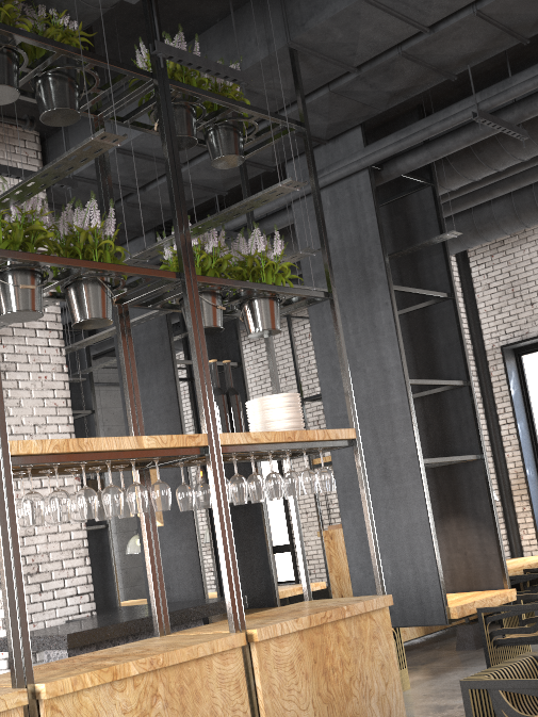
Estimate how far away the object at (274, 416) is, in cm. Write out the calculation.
Opposite edges: (247, 417), (302, 417)
Actual size ≈ 32.8 cm
Size in the image = 302 - 247 = 55 px
Focal length ≈ 940 px
Depth = focal length × actual size / size in the image = 940 × 32.8 / 55 = 560.6 cm
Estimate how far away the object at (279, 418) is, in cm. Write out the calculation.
Opposite edges: (248, 419), (302, 419)
Actual size ≈ 32.8 cm
Size in the image = 302 - 248 = 54 px
Depth = focal length × actual size / size in the image = 940 × 32.8 / 54 = 571.0 cm
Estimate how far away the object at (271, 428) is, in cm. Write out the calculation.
Opposite edges: (249, 427), (304, 425)
Actual size ≈ 33.2 cm
Size in the image = √((304 - 249)² + (427 - 425)²) = 55 px
Depth = focal length × actual size / size in the image = 940 × 33.2 / 55 = 567.4 cm
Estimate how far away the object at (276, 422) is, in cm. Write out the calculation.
Opposite edges: (248, 423), (304, 423)
Actual size ≈ 33.6 cm
Size in the image = 304 - 248 = 56 px
Depth = focal length × actual size / size in the image = 940 × 33.6 / 56 = 564.0 cm
